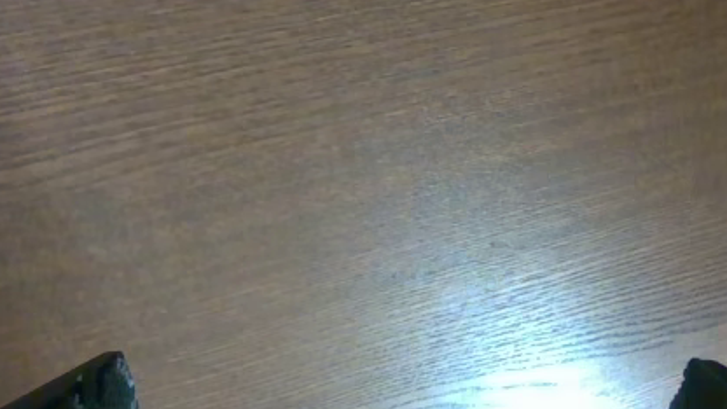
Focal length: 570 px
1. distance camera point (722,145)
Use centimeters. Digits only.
30.0
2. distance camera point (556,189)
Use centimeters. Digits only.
28.6
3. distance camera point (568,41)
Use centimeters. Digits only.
26.9
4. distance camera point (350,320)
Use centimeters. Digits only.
28.2
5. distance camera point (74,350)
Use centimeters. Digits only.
26.1
